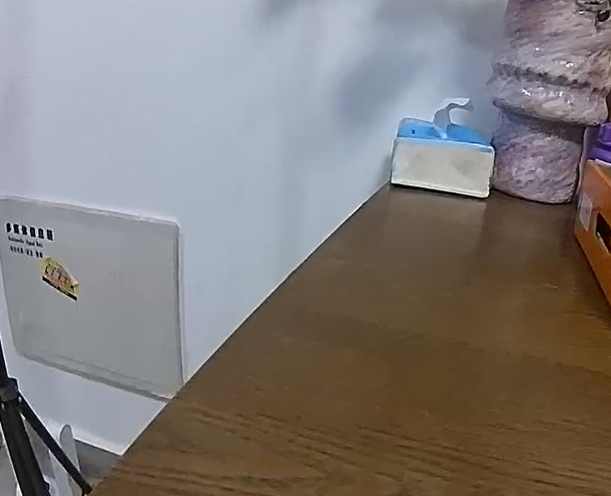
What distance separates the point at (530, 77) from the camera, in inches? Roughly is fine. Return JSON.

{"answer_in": 23}

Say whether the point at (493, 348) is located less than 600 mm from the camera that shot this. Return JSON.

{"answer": true}

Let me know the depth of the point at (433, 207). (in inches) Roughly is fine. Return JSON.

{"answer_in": 23}

